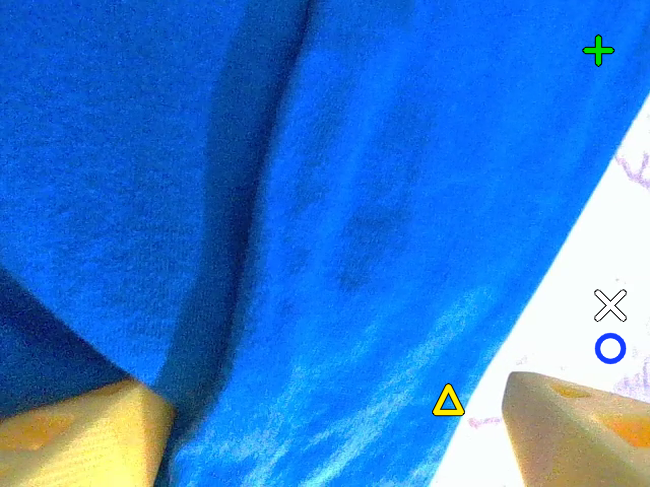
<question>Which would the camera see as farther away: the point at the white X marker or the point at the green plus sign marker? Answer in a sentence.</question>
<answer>That's the point at the white X marker.</answer>
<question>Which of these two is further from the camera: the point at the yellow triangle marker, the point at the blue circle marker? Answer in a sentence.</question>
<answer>The point at the blue circle marker is the farther one.</answer>
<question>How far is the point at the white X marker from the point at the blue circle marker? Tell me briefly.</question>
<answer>About 33 millimetres apart.</answer>
